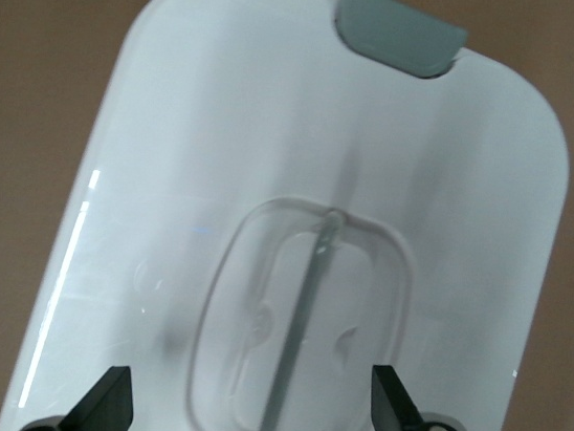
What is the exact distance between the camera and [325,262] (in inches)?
8.73

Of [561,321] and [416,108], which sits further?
[561,321]

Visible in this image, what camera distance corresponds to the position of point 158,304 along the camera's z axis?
0.201m

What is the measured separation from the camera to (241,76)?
0.209 m

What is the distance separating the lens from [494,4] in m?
0.368

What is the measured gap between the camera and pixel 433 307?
9.10 inches

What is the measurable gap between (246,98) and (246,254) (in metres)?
0.082

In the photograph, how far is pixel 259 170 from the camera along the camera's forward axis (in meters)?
0.216

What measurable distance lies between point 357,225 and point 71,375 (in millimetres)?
161

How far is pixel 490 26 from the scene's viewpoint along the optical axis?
0.368 metres

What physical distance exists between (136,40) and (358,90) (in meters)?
0.116

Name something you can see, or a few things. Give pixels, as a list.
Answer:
- clear recessed handle [300,327]

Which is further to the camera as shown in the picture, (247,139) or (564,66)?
(564,66)

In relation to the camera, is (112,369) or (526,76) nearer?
(112,369)

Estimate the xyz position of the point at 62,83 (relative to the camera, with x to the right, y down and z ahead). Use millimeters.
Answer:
(-171, -101, 305)

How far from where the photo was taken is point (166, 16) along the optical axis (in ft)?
0.638

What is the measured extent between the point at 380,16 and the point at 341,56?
33 mm

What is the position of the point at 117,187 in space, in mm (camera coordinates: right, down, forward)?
(-81, -13, 191)
